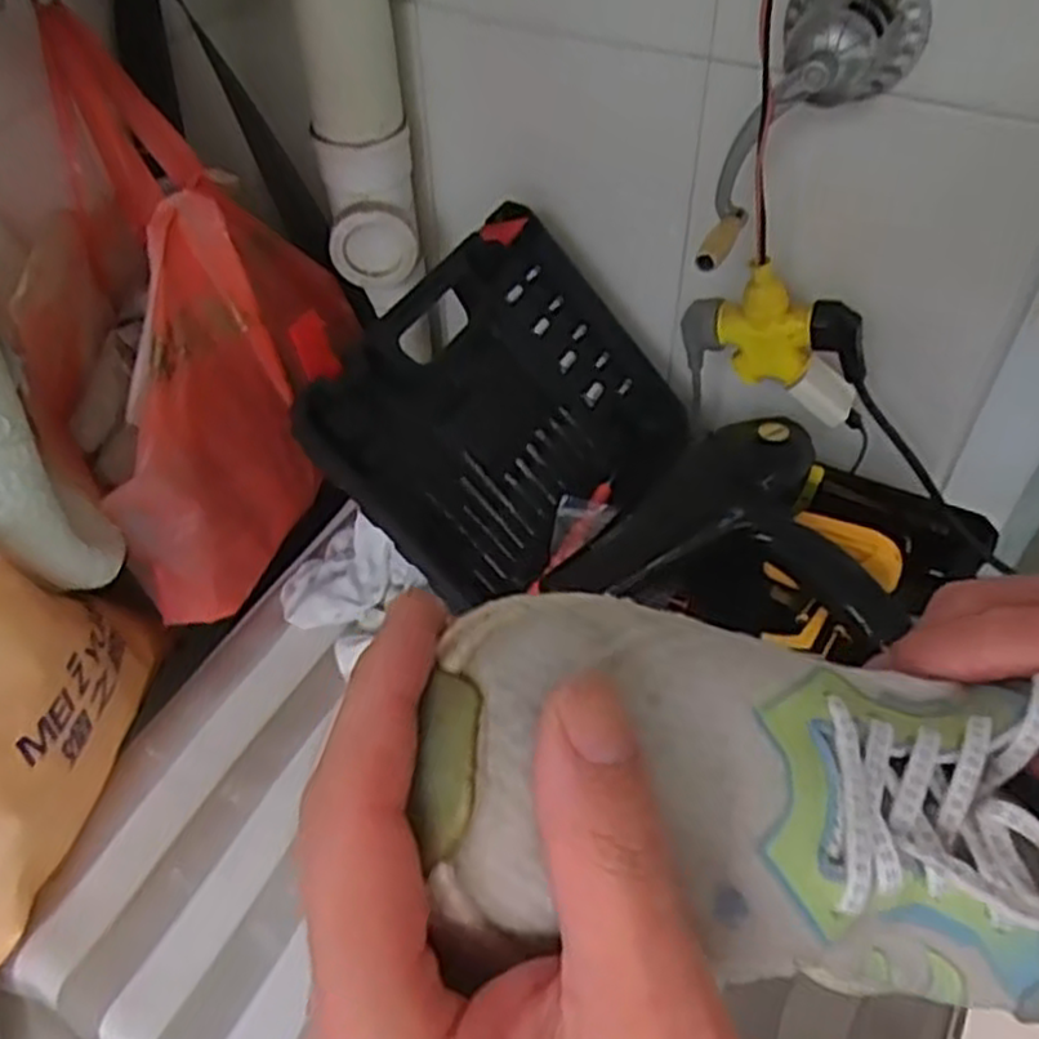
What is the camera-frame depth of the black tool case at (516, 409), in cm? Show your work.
Edge pixels: (375, 526), (610, 310)
Physical size across the view ≈ 23.7 cm
Size in the image = √((610 − 375)² + (526 − 310)²) = 319 px
Focal length ≈ 910 px
Depth = focal length × physical size / size in the image = 910 × 23.7 / 319 = 67.6 cm
